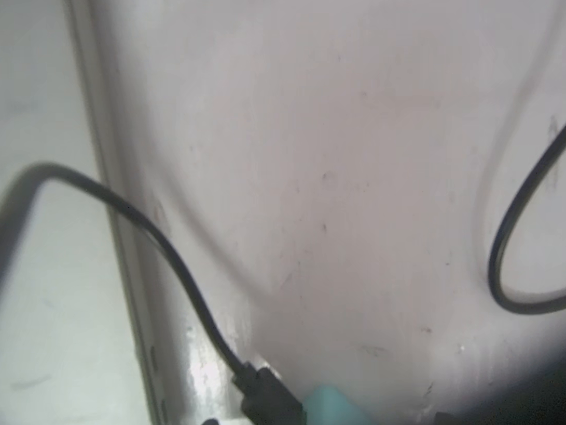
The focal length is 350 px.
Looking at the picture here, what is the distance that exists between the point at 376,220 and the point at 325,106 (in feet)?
0.10

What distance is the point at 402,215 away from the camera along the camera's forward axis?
9.3 centimetres

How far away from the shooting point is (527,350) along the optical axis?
0.323ft

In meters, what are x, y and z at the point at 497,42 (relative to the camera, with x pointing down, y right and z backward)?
(-0.039, 0.053, -0.088)

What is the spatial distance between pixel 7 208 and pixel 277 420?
7.9 centimetres

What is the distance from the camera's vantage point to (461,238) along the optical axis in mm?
94

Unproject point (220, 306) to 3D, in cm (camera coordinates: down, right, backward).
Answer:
(2.3, -1.6, -9.1)

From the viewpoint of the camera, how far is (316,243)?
0.309 feet

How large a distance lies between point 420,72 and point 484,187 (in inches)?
1.29

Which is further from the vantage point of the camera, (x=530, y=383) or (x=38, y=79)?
(x=530, y=383)

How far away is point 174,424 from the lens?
93mm

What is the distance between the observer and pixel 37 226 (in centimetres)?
8.1

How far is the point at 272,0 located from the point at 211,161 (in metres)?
0.04

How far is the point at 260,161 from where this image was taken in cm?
9.1

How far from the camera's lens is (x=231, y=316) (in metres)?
0.09

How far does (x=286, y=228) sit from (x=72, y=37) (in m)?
0.06

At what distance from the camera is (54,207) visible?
8.1 centimetres

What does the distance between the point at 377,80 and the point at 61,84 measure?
2.89 inches

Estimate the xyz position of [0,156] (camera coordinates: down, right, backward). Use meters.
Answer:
(-0.012, -0.063, -0.081)
